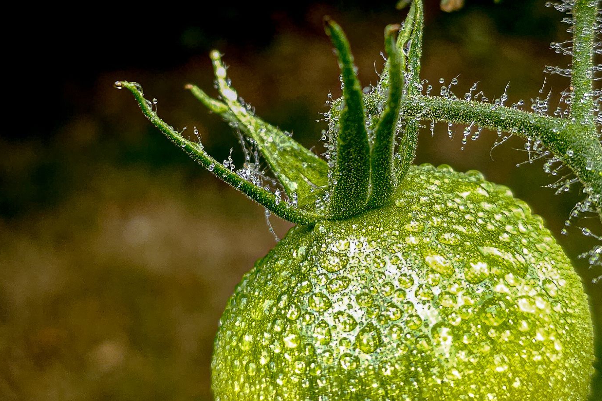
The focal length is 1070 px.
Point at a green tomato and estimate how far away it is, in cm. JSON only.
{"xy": [408, 366], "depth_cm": 7.6}
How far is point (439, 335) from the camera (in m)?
0.077
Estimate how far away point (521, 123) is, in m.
0.084
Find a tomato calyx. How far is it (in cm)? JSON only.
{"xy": [349, 133], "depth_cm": 7.7}
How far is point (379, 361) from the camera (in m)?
0.077
